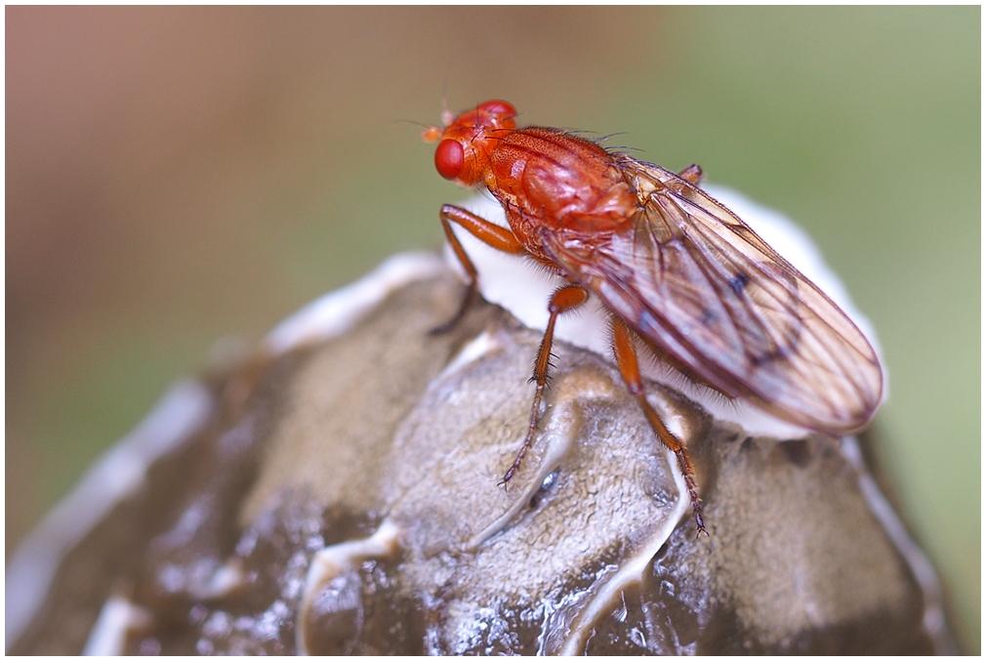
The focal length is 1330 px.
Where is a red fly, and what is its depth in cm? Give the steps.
Position in the image: (657, 274)
Edges: (431, 128), (870, 416)
Size in pixels = sqrt((870 - 431)^2 + (416 - 128)^2) = 525 px
Physical size: about 1.0 cm
Depth = focal length * physical size / size in pixels = 1330 * 1.0 / 525 = 2.5 cm
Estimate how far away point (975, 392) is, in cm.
3.2
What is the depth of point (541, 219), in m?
0.026
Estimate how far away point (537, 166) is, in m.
0.027
